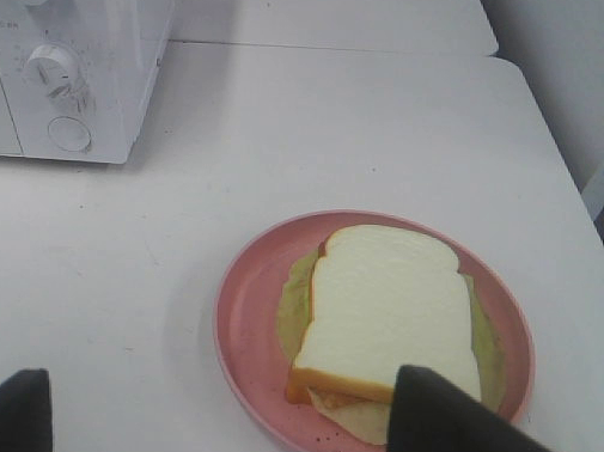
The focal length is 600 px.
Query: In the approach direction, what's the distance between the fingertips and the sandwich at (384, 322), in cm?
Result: 22.9
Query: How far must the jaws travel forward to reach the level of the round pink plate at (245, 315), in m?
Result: 0.284
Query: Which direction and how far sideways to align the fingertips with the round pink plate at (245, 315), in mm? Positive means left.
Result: -24
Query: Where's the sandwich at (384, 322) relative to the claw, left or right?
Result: right
